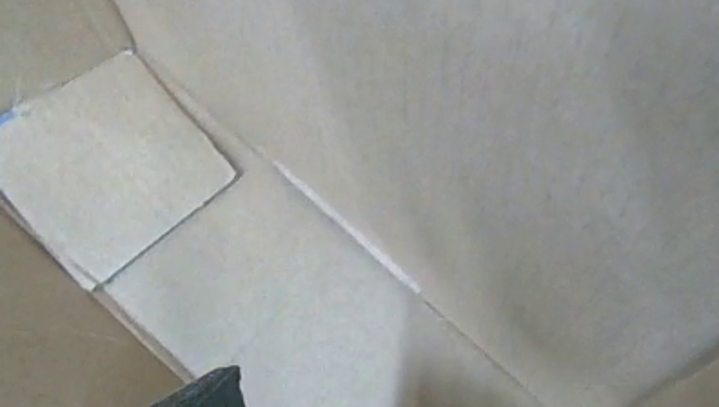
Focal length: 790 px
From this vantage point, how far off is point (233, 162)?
24.0 cm
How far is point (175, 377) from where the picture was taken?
21.8 cm
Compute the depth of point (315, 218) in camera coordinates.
23.2 cm
